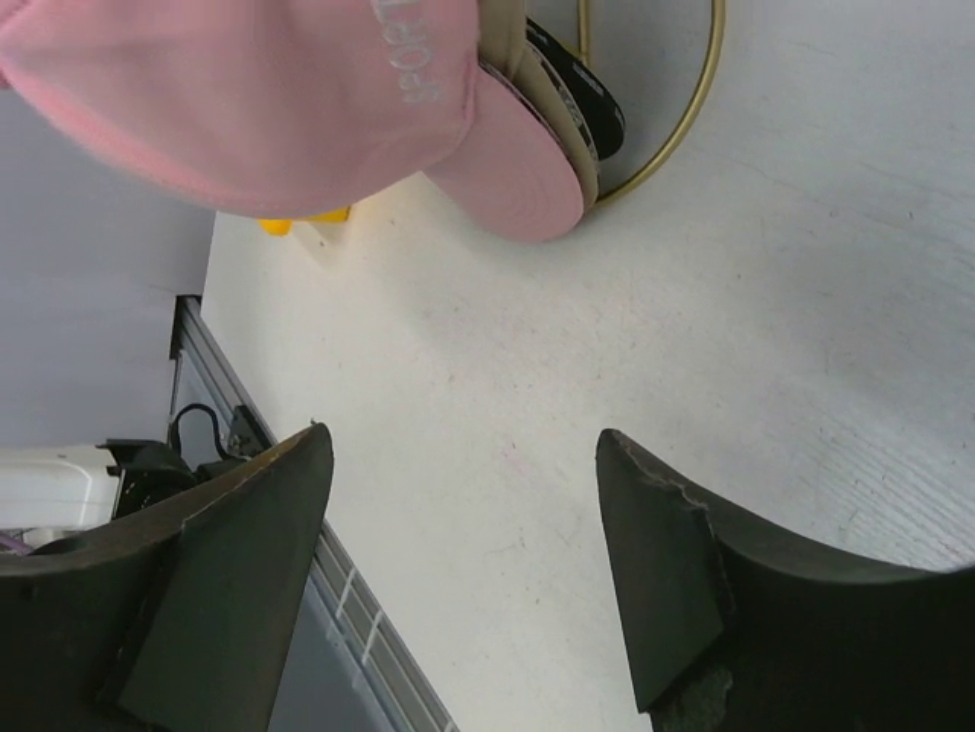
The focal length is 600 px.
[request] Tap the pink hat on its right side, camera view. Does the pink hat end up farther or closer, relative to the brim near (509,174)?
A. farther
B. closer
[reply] A
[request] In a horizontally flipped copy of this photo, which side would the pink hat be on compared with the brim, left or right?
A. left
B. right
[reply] B
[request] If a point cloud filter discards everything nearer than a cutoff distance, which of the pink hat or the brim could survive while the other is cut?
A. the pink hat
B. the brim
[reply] B
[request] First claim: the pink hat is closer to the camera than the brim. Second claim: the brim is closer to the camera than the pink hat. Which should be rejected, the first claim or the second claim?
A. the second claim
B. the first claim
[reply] A
